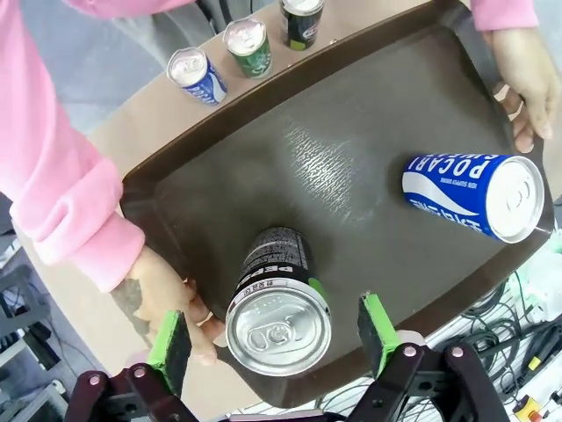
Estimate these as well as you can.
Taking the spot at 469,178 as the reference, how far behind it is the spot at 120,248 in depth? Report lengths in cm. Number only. 5.9
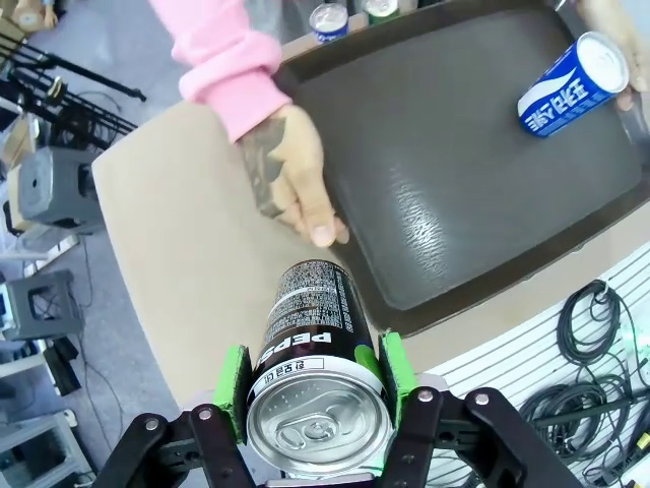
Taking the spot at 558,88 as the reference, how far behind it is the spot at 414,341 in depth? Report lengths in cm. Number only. 29.5
